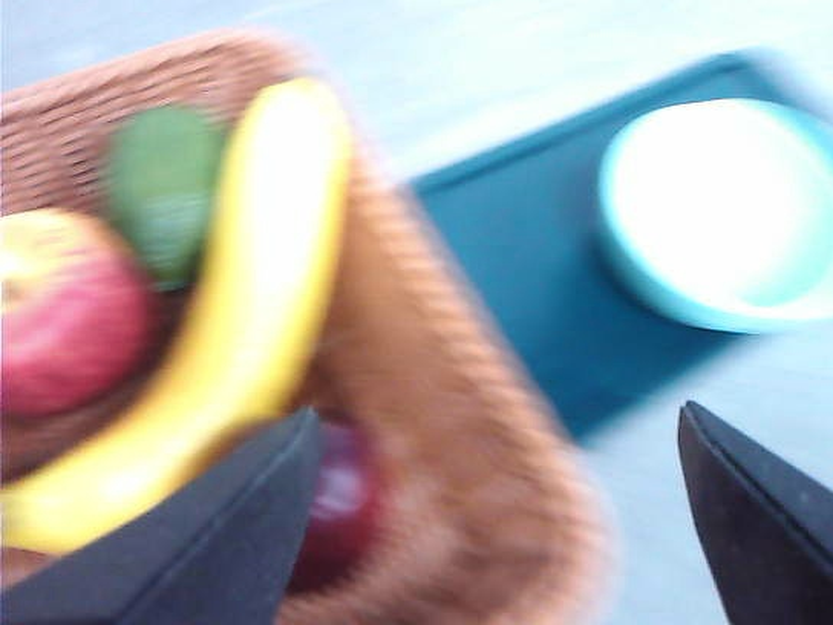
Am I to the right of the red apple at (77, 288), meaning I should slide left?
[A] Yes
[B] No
A
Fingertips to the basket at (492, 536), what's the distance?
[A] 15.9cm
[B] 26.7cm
A
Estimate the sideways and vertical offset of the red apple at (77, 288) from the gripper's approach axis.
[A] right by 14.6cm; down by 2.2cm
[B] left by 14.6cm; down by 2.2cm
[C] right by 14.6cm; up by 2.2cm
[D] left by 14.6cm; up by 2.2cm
B
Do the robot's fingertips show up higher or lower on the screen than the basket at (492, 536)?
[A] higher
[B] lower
A
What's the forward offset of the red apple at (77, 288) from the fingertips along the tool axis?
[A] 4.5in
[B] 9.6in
A
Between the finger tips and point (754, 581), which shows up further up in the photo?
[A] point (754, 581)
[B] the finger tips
B
